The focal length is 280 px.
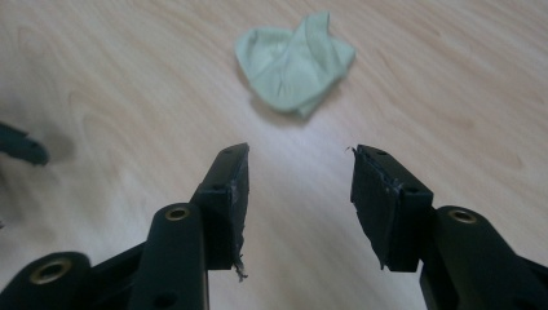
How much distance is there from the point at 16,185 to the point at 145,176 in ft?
0.299

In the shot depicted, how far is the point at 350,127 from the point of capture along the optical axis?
21.7 cm

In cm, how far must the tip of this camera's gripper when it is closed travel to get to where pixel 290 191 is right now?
8.7

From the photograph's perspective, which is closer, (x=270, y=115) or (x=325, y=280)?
(x=325, y=280)

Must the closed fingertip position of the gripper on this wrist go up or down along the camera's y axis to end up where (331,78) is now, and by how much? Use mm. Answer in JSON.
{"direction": "up", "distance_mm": 69}

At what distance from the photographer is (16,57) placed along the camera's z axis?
0.243 metres

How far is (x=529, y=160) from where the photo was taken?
20.9 cm

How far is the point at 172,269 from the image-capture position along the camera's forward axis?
5.4 centimetres

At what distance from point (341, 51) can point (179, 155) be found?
0.161m

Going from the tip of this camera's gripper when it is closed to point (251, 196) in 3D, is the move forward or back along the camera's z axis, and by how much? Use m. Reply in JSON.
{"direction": "forward", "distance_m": 0.083}

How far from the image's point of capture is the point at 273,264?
0.586ft

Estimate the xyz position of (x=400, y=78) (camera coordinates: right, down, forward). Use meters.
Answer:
(0.107, -0.065, 0.237)

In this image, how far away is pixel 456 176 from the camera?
203 mm

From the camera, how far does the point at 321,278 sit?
6.90 inches

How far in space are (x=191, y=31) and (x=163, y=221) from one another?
23.2cm

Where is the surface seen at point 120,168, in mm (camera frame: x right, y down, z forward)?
(-111, 10, 203)

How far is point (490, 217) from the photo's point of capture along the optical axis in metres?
0.192

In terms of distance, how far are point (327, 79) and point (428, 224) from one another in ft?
0.574

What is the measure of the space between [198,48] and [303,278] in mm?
205

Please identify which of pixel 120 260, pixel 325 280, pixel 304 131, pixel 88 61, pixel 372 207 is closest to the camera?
pixel 120 260

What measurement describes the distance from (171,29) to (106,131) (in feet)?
0.366

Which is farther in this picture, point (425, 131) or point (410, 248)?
point (425, 131)

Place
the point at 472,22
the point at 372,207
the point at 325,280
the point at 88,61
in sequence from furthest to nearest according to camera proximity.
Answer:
the point at 472,22 > the point at 88,61 > the point at 325,280 > the point at 372,207

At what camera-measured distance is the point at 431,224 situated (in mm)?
71

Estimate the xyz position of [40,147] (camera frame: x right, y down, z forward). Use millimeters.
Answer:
(-155, -5, 185)

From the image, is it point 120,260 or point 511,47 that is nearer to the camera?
point 120,260

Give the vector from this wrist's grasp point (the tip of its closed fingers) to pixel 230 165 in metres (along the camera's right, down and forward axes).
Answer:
(-0.022, -0.003, -0.025)
